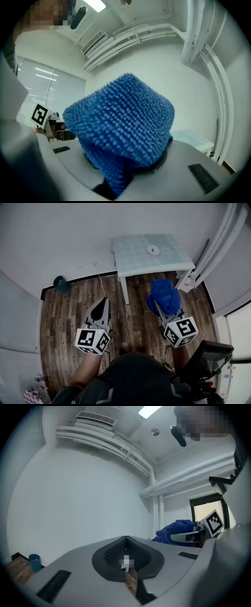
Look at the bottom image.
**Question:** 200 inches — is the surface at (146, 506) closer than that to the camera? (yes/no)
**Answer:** Yes.

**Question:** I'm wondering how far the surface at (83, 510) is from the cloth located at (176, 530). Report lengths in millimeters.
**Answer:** Around 1149 millimeters.

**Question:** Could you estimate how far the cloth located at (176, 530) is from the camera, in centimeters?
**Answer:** Around 16.5 centimeters.

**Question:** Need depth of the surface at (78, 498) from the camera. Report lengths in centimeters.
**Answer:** Around 86.2 centimeters.

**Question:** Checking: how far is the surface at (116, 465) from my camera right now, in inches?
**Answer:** Around 56.9 inches.

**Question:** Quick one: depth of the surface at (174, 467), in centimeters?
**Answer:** Around 123.4 centimeters.

